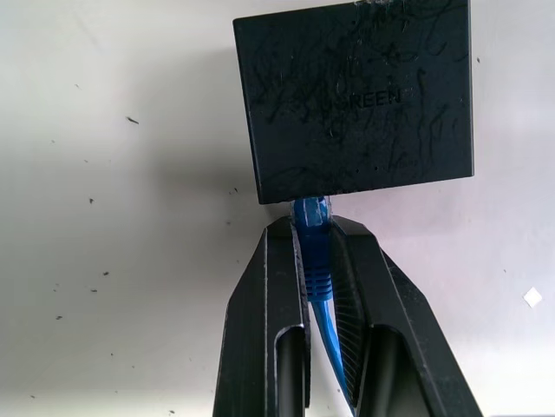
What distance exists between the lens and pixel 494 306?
0.359 ft

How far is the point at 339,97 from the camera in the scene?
74 mm

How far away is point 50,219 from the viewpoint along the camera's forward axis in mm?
99

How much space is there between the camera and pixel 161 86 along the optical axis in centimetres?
9.5

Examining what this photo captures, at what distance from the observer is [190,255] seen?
101 mm

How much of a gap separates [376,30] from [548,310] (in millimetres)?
106

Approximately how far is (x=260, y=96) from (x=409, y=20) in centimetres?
3.5

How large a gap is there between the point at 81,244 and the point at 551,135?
0.479 ft

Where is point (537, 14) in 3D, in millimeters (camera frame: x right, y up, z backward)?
(77, 56, -98)

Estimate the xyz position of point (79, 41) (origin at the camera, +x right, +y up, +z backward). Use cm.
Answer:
(-5.3, 4.6, -9.3)

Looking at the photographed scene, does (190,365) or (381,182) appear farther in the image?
(190,365)

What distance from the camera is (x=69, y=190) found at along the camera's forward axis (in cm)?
9.8

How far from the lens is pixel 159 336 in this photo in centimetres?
10.4

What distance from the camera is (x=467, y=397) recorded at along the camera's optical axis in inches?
2.05

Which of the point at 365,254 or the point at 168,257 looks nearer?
the point at 365,254

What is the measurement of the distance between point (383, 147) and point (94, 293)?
9.1 cm

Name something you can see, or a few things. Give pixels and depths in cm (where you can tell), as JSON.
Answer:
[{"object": "box", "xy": [357, 96], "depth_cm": 7.4}, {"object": "cable", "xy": [312, 248]}]
